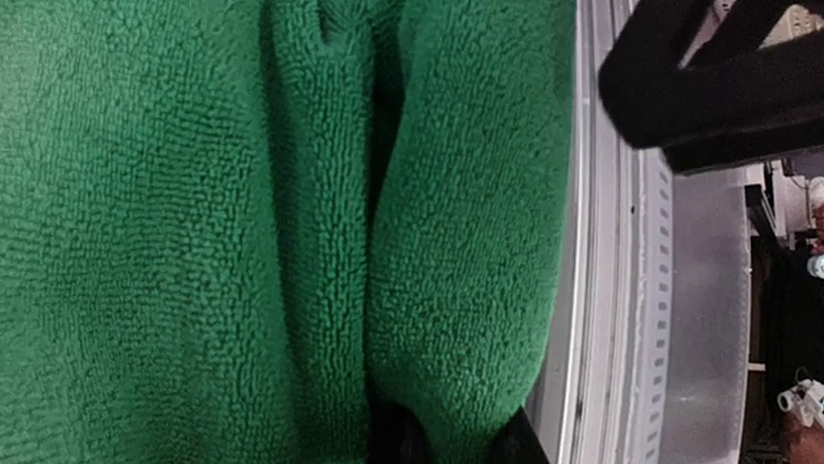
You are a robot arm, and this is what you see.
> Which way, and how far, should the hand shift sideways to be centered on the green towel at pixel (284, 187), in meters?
Left 0.029m.
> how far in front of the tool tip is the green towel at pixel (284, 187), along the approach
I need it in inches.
0.3in.
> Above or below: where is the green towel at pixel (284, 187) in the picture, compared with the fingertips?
Above.
